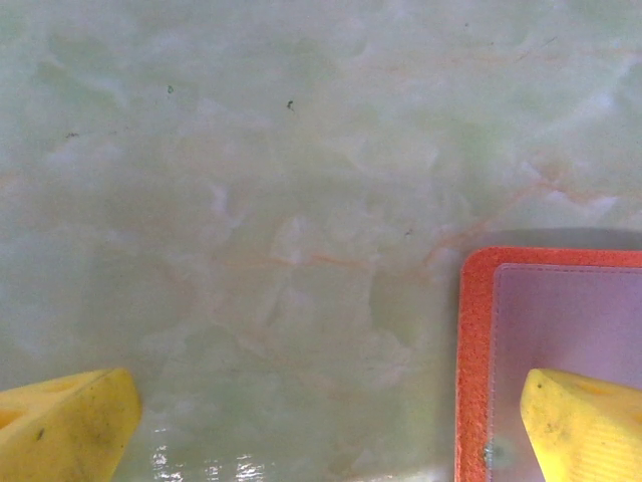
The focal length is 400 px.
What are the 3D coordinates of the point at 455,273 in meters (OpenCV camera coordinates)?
(0.035, 0.009, 0.104)

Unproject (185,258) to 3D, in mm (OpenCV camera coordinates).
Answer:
(-33, 4, 94)

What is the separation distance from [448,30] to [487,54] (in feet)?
0.04

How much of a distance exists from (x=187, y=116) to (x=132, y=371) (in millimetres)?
62

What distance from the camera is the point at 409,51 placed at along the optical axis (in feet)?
0.33

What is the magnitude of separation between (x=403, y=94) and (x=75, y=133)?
0.08 m

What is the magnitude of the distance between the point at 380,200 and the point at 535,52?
5.9 cm

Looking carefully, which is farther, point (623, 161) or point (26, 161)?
point (623, 161)

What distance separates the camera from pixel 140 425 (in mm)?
93

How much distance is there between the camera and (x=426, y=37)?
3.99 inches

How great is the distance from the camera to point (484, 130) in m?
0.10

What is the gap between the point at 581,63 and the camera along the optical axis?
0.352ft

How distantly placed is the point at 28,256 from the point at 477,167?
112mm

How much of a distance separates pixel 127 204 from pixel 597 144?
4.90 inches

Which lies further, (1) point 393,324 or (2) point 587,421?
(1) point 393,324

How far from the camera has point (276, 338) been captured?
97 millimetres

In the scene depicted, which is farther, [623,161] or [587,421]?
[623,161]

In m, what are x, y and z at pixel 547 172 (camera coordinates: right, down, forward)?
(0.062, -0.019, 0.106)

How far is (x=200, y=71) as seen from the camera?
0.09 m

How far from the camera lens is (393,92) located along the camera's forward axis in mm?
100

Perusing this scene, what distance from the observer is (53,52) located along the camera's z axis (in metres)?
0.09
